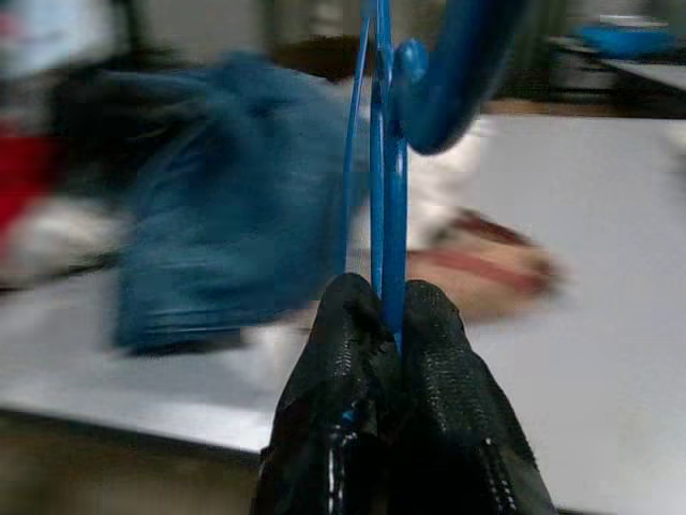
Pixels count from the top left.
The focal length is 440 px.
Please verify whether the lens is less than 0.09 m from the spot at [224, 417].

no

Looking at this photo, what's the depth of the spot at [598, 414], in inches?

8 in

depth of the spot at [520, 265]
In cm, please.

28 cm

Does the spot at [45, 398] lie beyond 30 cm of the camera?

no

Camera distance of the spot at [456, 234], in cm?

31 cm

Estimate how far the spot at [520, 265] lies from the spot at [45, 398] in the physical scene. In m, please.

0.28 m

